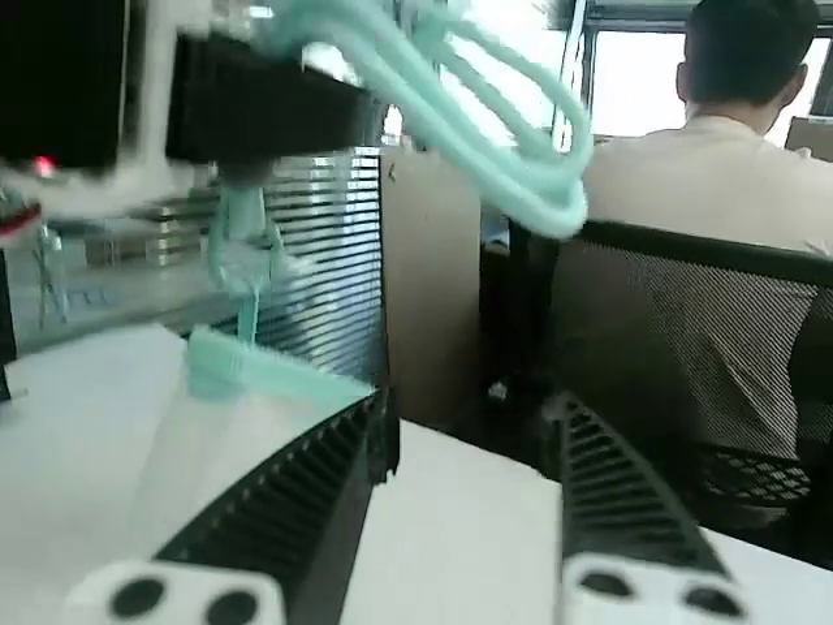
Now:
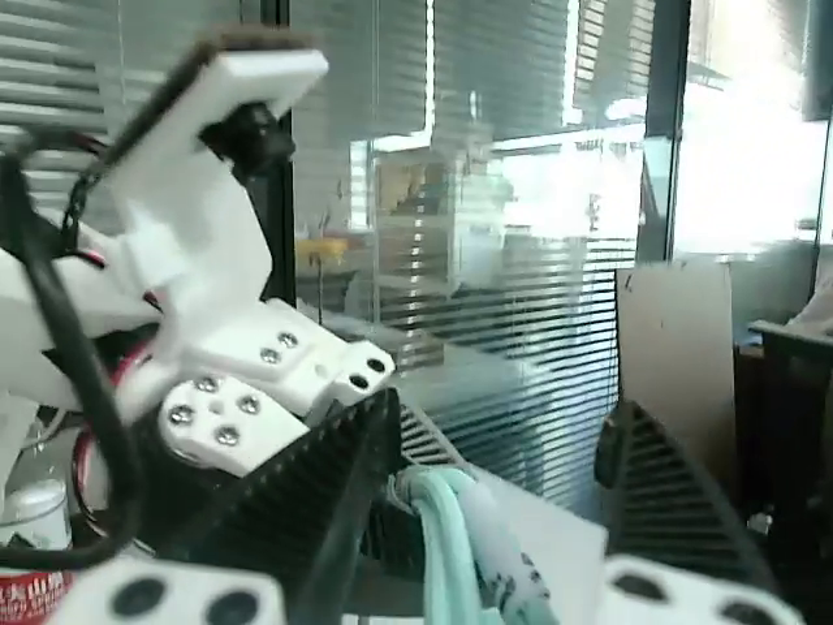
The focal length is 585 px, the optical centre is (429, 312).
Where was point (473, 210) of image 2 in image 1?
hidden
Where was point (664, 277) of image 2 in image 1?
[425, 175]
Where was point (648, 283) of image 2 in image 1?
[411, 179]
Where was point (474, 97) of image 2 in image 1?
out of view
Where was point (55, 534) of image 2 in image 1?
out of view
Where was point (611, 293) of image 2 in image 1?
[376, 187]
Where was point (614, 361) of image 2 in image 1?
[379, 255]
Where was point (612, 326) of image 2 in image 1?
[377, 220]
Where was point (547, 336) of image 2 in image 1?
[312, 228]
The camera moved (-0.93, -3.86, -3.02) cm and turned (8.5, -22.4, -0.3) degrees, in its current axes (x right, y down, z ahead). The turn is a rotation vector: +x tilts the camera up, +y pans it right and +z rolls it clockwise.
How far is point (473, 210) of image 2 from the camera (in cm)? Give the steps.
In image 1: hidden, so can't triangulate
Depth by eye ≈ 101.2 cm
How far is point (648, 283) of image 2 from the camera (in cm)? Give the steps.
In image 1: (411, 179)
Lens distortion: small
Corrected for the turn = (411, 179) rotated by (-8.5, 22.4, 0.3) degrees = (648, 264)
Parallax in y = 264 - 283 = -19 px
Pixels from centre = 264 - 312 = -48 px
Depth = (focal length * move down - pixels from centre * move ahead) / parallax = (585 * (-3.86) - (-48) * (-3.02)) / (-19) = (-2258.1 - 144.96) / (-19) = -2403.06 / (-19) = 126.5 cm
